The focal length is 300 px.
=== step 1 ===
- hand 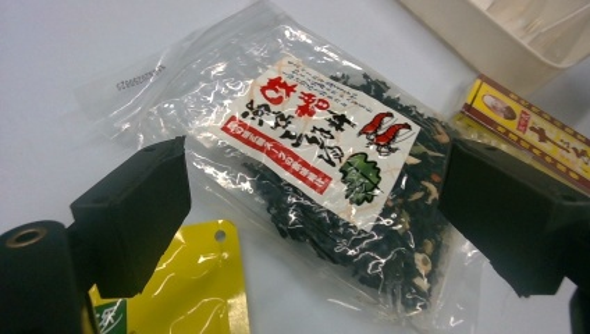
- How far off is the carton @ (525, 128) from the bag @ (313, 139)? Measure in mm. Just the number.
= 190
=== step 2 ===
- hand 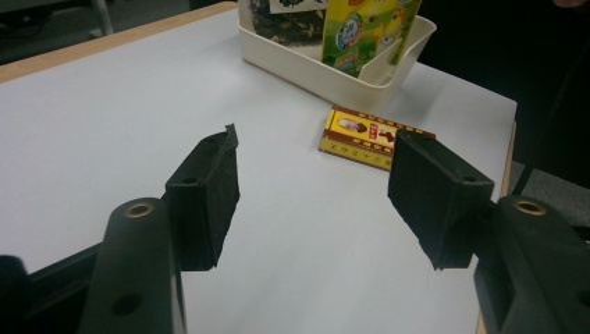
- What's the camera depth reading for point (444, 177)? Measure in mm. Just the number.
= 80
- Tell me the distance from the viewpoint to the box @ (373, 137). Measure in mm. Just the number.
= 317
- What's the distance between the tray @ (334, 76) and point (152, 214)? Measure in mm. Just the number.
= 315
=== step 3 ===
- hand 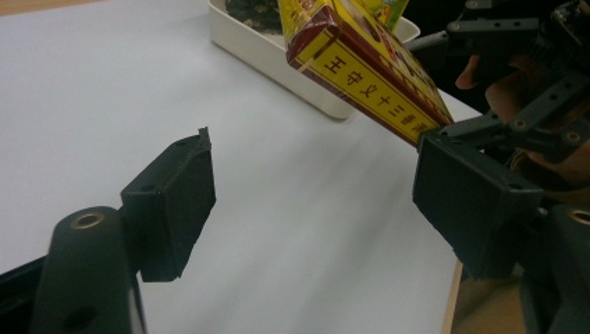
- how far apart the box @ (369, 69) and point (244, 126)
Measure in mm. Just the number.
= 195
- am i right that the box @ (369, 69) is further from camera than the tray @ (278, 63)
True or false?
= false
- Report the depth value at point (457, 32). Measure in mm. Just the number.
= 188
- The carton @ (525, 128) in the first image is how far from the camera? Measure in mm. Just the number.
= 253
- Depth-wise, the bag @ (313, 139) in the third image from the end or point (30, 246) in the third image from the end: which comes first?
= point (30, 246) in the third image from the end
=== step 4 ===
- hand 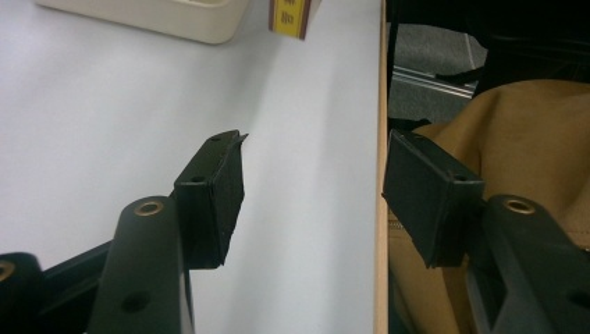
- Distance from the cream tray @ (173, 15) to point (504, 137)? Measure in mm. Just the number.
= 325
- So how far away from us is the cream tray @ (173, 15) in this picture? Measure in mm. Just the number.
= 282
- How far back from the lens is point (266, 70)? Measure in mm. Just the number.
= 307
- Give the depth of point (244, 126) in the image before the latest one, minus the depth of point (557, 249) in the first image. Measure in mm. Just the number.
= 240
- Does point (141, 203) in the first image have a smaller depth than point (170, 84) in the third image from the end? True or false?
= true
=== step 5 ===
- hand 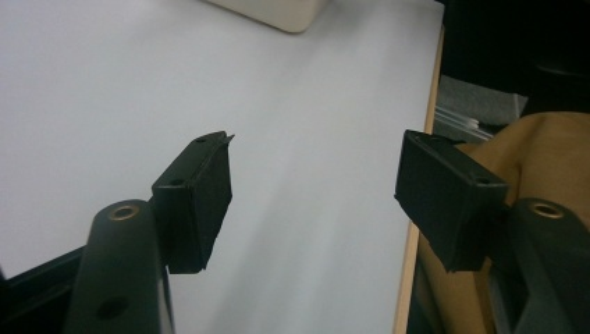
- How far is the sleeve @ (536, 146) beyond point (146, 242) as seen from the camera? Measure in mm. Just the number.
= 229
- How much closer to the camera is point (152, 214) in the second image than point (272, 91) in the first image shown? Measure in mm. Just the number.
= 145
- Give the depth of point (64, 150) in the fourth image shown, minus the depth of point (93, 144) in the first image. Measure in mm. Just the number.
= 37
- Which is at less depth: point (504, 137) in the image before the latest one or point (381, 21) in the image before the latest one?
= point (504, 137) in the image before the latest one
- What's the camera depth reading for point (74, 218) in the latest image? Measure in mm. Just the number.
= 196
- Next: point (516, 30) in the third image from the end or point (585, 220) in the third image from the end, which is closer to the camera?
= point (585, 220) in the third image from the end
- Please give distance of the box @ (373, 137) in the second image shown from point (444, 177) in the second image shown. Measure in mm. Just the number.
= 243
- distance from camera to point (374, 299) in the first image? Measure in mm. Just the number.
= 172
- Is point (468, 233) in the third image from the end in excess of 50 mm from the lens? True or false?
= true
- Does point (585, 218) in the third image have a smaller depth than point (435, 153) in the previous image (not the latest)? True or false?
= true
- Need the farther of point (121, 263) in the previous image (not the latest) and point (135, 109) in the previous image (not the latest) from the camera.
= point (135, 109) in the previous image (not the latest)
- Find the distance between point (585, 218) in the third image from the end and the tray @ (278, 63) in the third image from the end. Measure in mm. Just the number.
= 315
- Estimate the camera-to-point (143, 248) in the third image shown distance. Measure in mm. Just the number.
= 76
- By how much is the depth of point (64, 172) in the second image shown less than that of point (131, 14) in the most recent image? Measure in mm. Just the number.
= 73
